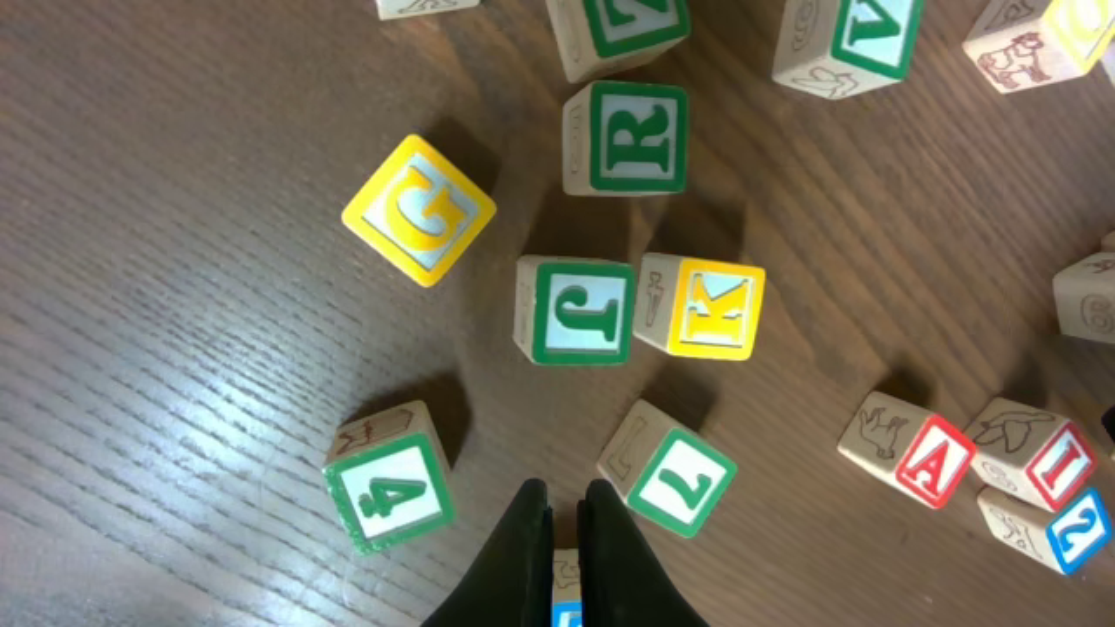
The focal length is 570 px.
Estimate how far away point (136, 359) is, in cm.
16.5
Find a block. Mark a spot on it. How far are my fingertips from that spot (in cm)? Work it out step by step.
Where the fingertips would meet: at (555, 513), depth ≈ 9.5 cm
Block: at (420, 211), depth ≈ 15.0 cm
Forward = object depth - fingertip depth = 15.0 - 9.5 = 5.5 cm
Right of the fingertips ≈ -3.6 cm
Down from the fingertips ≈ -6.1 cm
Distance = sqrt(forward^2 + right^2 + down^2) = sqrt(5.5^2 + (-3.6)^2 + (-6.1)^2) = 9.0 cm
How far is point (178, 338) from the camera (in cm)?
16.7
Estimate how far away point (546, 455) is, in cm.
20.2
